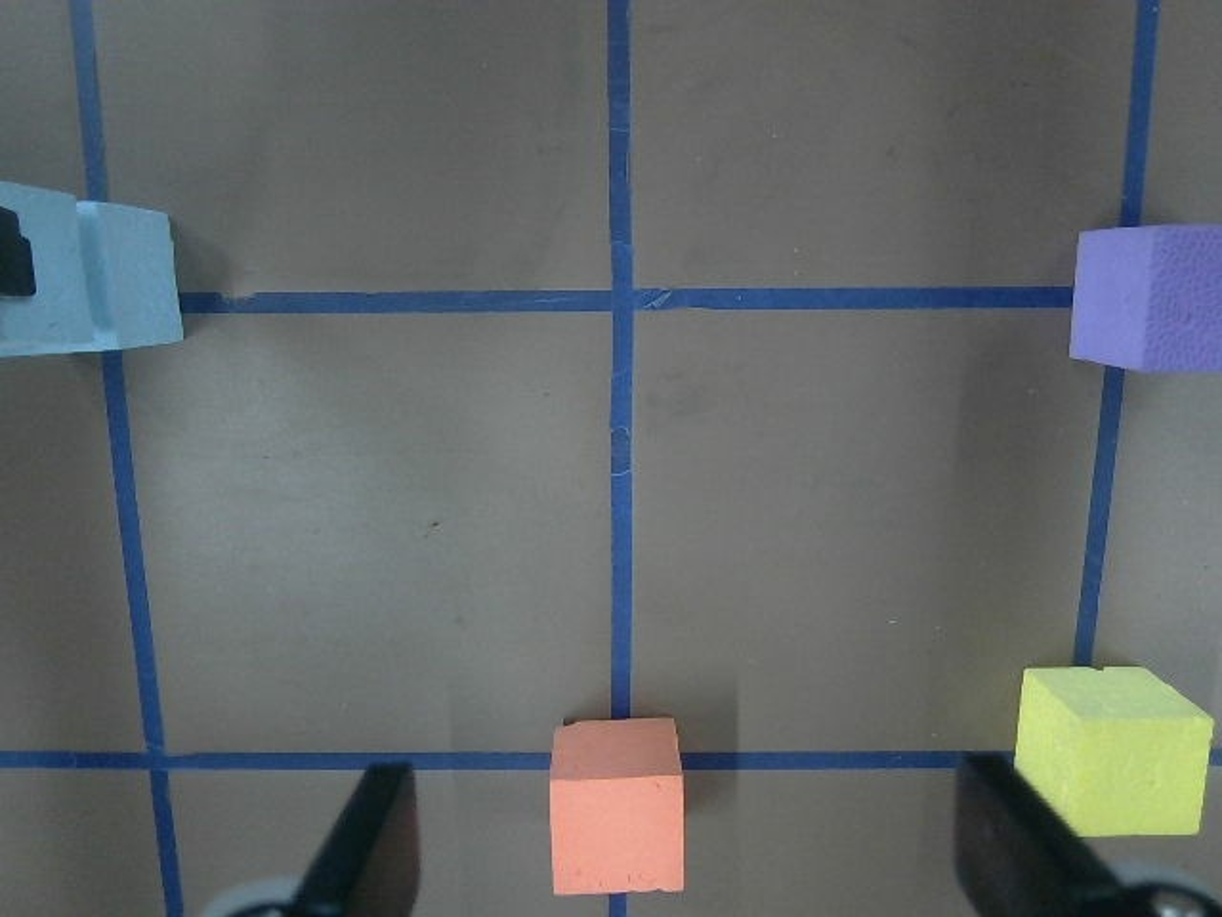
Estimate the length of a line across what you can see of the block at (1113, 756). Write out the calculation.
Physical size ≈ 8.1 cm
Edges: (1113, 667), (1113, 835)
Apparent size = 835 - 667 = 168 px
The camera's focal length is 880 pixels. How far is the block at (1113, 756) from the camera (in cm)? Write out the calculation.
Distance from the camera = focal length * physical size / apparent size = 880 * 8.1 / 168 = 42.4 cm
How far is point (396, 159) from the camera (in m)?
0.408
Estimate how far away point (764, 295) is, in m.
0.419
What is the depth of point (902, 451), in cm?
43.3
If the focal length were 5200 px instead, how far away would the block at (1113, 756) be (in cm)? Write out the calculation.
Distance from the camera = focal length * physical size / apparent size = 5200 * 8.1 / 168 = 250.7 cm
